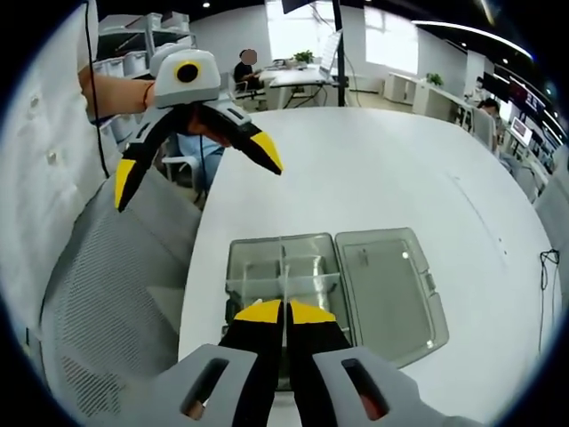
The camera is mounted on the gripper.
Of point [299, 142] and the box at pixel [257, 259], the one in front from the camera's view is the box at pixel [257, 259].
Looking through the camera, point [427, 253] is about 8.5 inches away.
Seen from the camera, point [162, 91] lies at a depth of 5.3 inches.
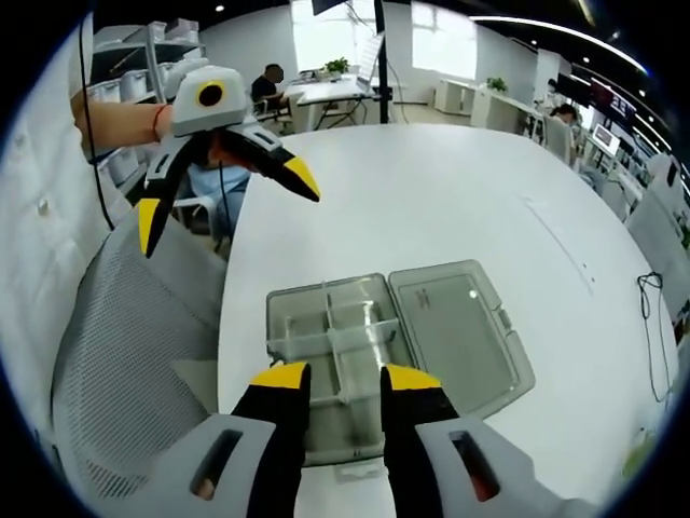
Of point [274, 242] and the box at pixel [314, 431], the one in front from the camera's view is the box at pixel [314, 431].
Looking through the camera, point [181, 274] is about 9.2 inches away.
Seen from the camera, point [226, 109] lies at a depth of 6.0 inches.
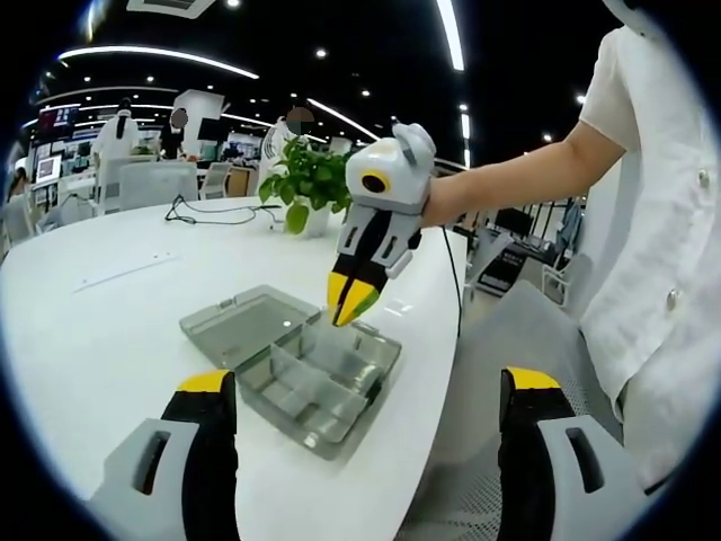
Of the box at pixel [296, 366] and the potted plant at pixel [303, 187], the one in front from the camera's view is the box.
Looking through the camera, point [336, 306] is about 8.6 inches away.
Seen from the camera, point [392, 241] lies at a depth of 9.0 inches.
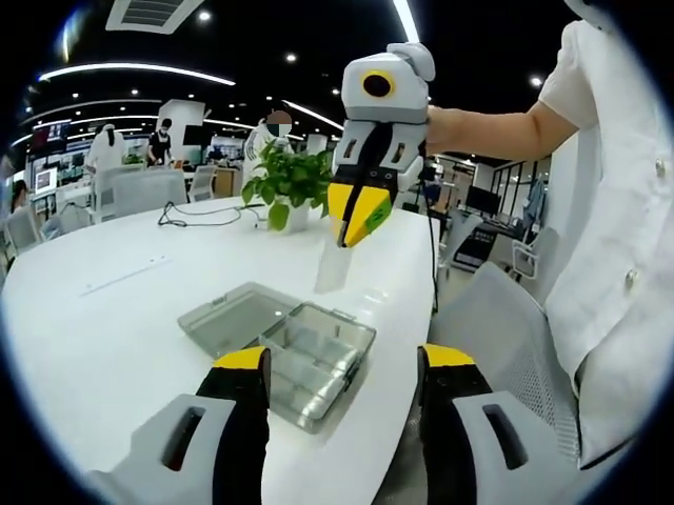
Of point [223, 303] and point [491, 120], the one in front from the camera's view is point [491, 120].
Looking through the camera, point [231, 230] is about 26.6 inches away.
Seen from the camera, point [196, 341] lies at a depth of 8.4 inches.
